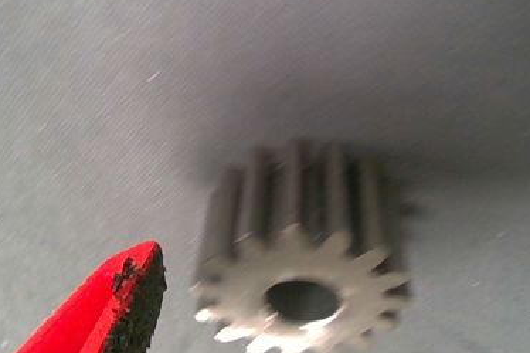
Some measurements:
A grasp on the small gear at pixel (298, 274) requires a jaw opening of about 3 centimeters.
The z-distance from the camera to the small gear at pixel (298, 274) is 9 centimeters.
